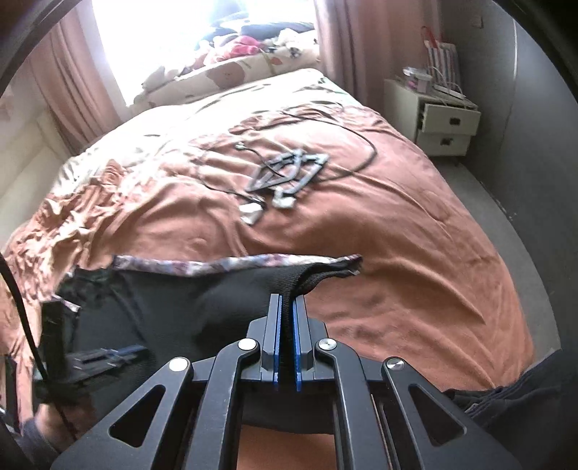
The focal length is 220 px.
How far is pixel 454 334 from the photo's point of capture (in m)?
0.192

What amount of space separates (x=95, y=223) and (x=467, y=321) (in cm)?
72.0

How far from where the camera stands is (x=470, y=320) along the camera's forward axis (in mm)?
192

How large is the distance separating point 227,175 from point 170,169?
198mm

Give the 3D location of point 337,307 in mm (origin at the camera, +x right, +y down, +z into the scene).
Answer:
(58, 69, 247)

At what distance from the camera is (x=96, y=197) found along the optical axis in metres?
0.502

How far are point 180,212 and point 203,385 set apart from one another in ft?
1.170

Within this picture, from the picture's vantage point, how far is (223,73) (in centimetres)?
94.4

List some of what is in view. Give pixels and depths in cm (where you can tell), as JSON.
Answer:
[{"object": "thin cable", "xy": [368, 162]}, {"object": "rust-brown bedspread", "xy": [397, 224], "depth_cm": 25.9}, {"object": "white bedside cabinet", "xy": [434, 116], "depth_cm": 76.7}]

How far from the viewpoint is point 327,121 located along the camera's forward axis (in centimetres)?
47.4

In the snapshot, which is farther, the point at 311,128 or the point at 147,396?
the point at 311,128

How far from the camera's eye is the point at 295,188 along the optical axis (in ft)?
1.066

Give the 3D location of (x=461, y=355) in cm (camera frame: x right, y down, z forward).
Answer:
(19.2, 12.0, 17.2)

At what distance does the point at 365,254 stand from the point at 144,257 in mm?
334

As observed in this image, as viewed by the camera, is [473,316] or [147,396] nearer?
[147,396]

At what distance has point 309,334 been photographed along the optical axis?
8.7 cm

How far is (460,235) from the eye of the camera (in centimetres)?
24.7

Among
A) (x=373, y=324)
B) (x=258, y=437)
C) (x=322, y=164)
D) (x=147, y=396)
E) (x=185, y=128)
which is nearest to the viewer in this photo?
(x=147, y=396)
